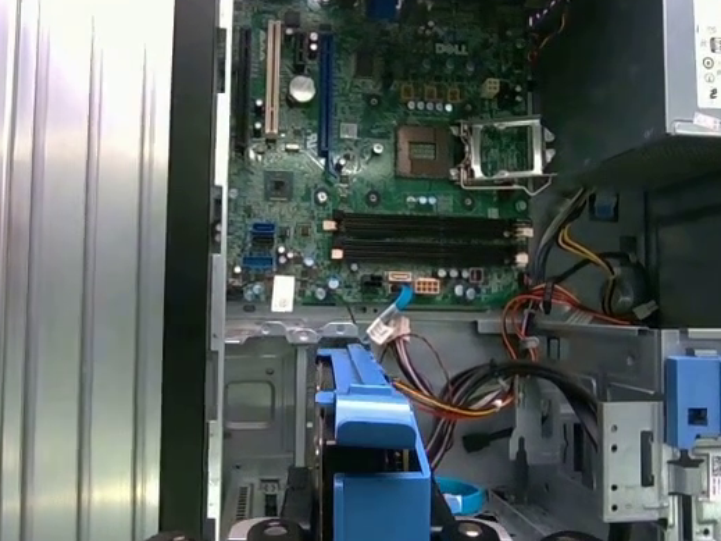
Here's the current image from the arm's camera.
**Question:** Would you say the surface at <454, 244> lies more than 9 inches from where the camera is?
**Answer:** Yep

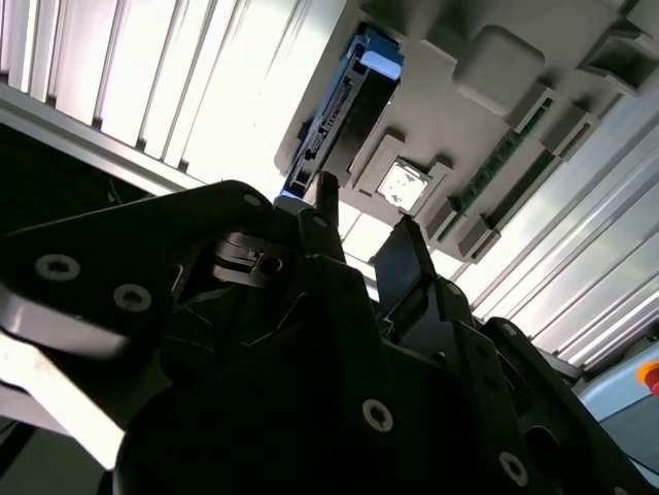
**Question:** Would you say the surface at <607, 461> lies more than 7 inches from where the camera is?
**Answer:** Nope

